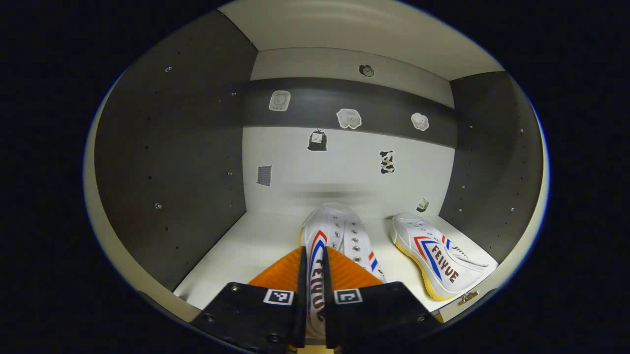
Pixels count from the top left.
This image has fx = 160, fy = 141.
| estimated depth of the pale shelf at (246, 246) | 21.2 cm |
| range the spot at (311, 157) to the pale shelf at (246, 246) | 23.0 cm |
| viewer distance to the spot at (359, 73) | 26.1 cm |
